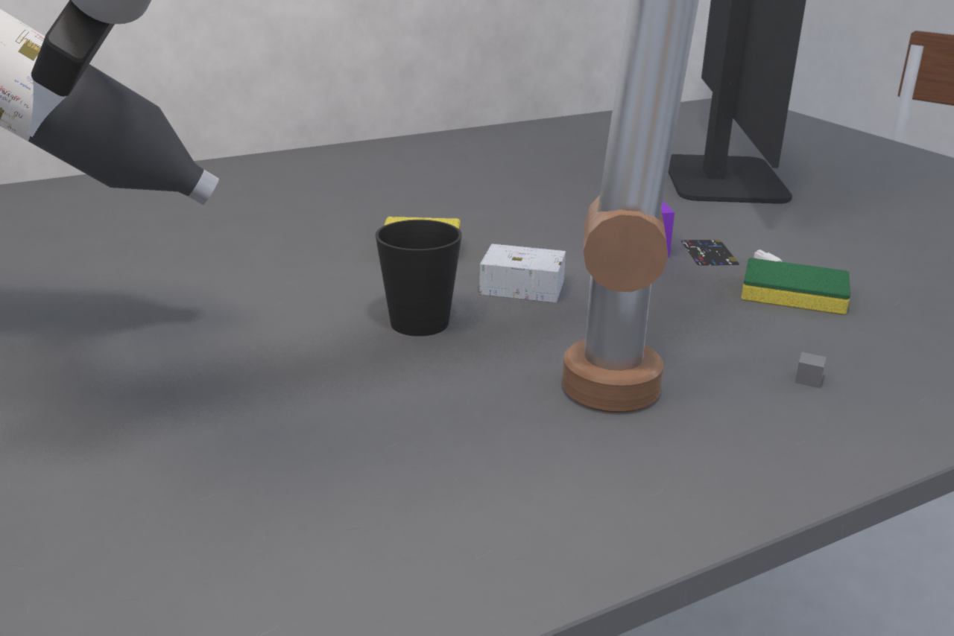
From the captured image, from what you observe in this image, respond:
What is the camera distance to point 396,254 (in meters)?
0.917

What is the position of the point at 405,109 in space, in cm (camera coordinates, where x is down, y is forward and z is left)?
(-37.6, 166.5, 13.0)

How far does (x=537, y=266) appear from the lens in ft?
3.413

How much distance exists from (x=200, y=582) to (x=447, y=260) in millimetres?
415

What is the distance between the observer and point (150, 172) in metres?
0.839

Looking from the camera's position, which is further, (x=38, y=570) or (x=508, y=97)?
(x=508, y=97)

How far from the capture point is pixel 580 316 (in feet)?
3.334

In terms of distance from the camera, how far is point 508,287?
105.0cm

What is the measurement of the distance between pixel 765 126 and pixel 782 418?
0.525m

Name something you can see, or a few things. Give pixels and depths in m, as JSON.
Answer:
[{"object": "cube", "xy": [810, 369], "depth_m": 0.879}, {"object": "monitor", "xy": [745, 99], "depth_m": 1.332}]

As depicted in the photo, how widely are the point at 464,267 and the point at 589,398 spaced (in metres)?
0.348

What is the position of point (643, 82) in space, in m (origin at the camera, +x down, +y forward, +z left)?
(-0.185, 0.723, -0.130)

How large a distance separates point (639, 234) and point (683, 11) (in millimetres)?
177

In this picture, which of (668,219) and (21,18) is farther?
(21,18)

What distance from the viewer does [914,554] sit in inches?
69.91

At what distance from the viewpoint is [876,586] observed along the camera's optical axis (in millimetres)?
1694

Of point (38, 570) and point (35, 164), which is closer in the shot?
point (38, 570)

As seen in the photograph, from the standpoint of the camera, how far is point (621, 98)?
29.13 inches
